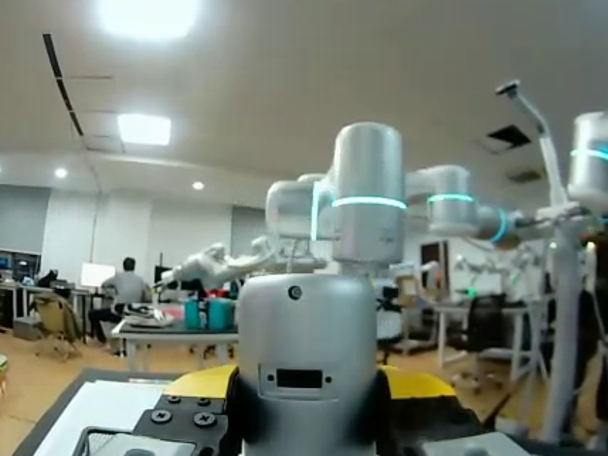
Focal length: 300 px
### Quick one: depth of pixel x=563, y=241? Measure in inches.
Around 28.4 in.

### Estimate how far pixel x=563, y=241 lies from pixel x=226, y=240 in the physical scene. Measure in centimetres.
Around 474.1 cm.

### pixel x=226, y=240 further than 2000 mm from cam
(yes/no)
Yes.

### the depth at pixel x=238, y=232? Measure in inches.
Around 197.6 in.

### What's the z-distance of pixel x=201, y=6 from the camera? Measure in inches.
Around 56.8 in.

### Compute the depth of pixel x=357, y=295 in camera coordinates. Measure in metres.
Around 0.085 m.

